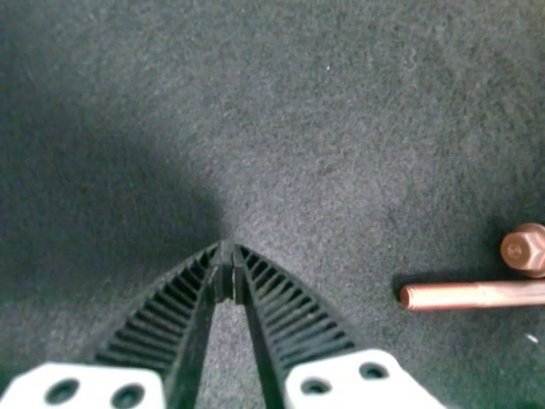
The estimated depth of the point at (83, 133) from the camera is 15 centimetres.
Looking through the camera, the point at (303, 227) is about 17 centimetres away.
The vector from the point at (303, 227) to the point at (254, 105) has a length of 6 centimetres.
The depth at the point at (283, 256) is 17 centimetres.
From where the picture was taken, the point at (363, 183) is about 17 centimetres away.
From where the picture was taken, the point at (295, 392) is about 7 centimetres away.
